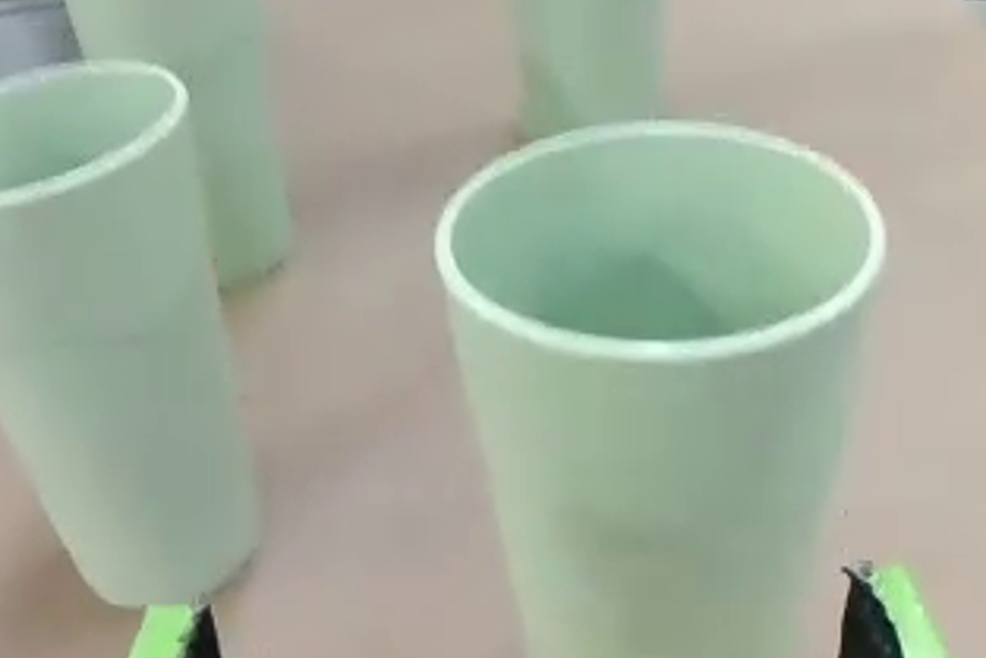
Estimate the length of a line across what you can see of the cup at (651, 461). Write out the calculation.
Physical size ≈ 7.3 cm
Opposite edges: (493, 495), (844, 421)
Apparent size = √((844 − 493)² + (495 − 421)²) = 359 px
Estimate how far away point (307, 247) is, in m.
0.55
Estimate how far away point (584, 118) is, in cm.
56.3
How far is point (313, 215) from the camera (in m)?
0.57
